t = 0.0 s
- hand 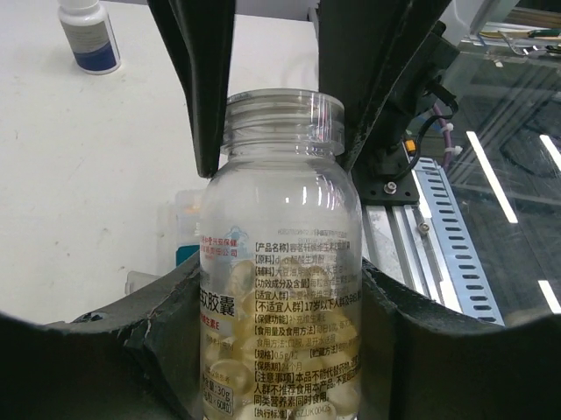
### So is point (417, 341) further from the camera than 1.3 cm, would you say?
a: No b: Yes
b: Yes

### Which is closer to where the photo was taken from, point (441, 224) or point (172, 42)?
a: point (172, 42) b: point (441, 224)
a: point (172, 42)

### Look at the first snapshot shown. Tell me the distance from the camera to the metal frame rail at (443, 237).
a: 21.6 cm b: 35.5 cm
b: 35.5 cm

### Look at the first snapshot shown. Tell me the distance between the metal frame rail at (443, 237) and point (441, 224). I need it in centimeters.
1.6 cm.

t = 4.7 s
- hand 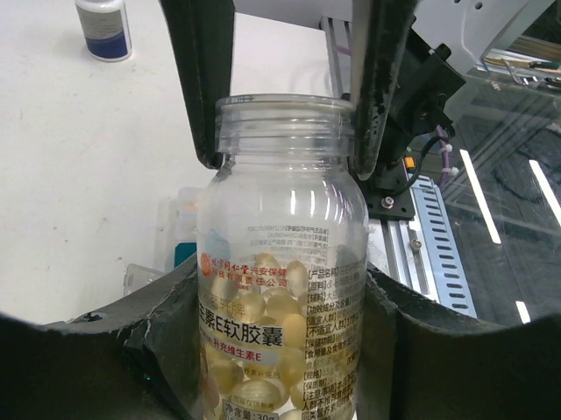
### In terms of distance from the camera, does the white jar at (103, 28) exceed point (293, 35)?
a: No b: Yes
a: No

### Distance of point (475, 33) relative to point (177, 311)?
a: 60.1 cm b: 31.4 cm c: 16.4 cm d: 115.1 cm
b: 31.4 cm

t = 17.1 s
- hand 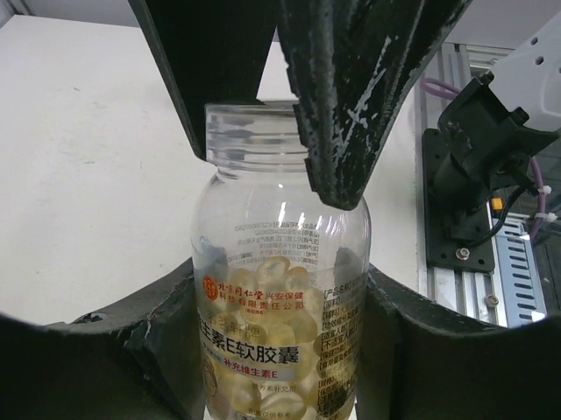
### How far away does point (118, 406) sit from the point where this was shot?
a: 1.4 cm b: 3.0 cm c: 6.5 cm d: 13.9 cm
c: 6.5 cm

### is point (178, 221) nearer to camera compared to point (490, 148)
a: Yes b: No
b: No

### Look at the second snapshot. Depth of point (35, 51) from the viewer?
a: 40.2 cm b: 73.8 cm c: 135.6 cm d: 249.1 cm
a: 40.2 cm

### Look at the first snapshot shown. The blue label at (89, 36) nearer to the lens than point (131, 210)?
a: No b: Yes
a: No

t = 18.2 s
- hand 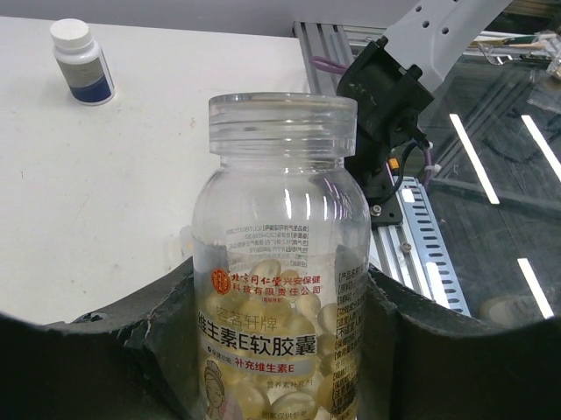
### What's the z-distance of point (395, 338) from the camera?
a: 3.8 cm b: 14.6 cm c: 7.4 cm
c: 7.4 cm

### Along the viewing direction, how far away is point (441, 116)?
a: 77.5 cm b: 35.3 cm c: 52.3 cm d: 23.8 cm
c: 52.3 cm

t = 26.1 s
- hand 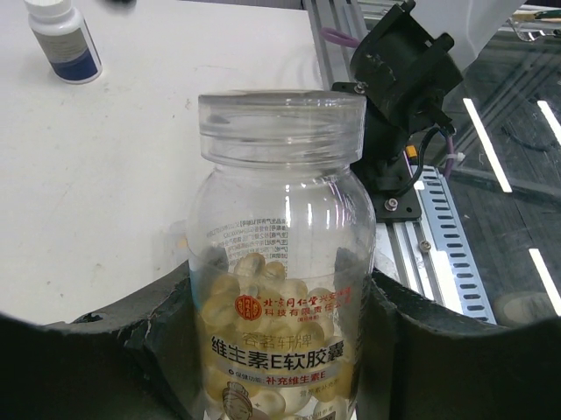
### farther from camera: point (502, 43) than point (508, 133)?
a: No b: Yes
b: Yes

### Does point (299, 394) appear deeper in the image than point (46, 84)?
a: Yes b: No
b: No

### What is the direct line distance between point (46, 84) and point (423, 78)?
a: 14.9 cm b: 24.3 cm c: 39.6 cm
c: 39.6 cm

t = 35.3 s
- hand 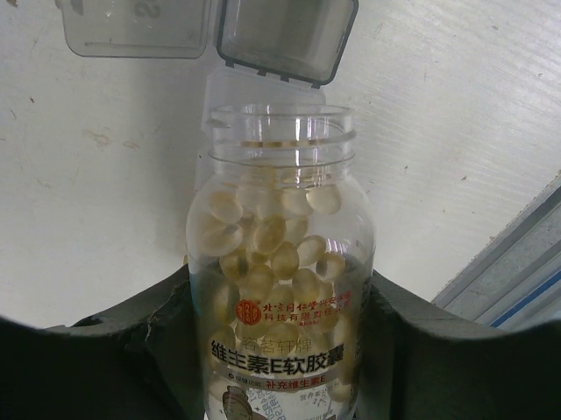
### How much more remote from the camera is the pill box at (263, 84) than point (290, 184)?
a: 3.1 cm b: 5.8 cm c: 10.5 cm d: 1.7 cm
b: 5.8 cm

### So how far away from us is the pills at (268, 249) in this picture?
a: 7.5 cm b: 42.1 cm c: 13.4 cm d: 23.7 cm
a: 7.5 cm

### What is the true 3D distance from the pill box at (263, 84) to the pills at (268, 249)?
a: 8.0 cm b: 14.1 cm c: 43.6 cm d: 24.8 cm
a: 8.0 cm

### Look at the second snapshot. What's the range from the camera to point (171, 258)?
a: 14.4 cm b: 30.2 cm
b: 30.2 cm

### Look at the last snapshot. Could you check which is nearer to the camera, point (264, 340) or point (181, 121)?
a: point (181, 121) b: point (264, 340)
b: point (264, 340)

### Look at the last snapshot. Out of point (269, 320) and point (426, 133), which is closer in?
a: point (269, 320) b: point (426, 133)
a: point (269, 320)

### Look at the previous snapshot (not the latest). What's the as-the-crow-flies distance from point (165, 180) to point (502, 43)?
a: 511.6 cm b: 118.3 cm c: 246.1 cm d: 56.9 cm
d: 56.9 cm

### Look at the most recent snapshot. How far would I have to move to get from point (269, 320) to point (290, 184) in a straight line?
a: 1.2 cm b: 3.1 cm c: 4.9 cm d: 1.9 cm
b: 3.1 cm

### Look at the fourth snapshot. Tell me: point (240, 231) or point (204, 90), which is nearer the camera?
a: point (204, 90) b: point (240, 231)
b: point (240, 231)

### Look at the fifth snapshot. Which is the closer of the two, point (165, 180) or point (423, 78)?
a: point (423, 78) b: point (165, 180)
a: point (423, 78)

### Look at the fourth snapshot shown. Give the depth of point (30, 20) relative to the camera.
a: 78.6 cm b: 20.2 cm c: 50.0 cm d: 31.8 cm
c: 50.0 cm

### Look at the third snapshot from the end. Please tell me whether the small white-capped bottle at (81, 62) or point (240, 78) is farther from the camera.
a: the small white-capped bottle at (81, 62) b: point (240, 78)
b: point (240, 78)

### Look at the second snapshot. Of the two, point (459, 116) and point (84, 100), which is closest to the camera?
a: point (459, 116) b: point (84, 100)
b: point (84, 100)

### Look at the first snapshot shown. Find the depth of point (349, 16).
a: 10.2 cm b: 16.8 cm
a: 10.2 cm

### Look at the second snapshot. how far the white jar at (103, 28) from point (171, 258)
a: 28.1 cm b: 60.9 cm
a: 28.1 cm

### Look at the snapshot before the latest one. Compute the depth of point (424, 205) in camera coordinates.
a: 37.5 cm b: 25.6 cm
a: 37.5 cm

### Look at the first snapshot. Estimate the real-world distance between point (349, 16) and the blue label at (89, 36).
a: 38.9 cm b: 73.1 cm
a: 38.9 cm

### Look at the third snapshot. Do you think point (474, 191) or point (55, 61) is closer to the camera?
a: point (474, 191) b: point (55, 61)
a: point (474, 191)

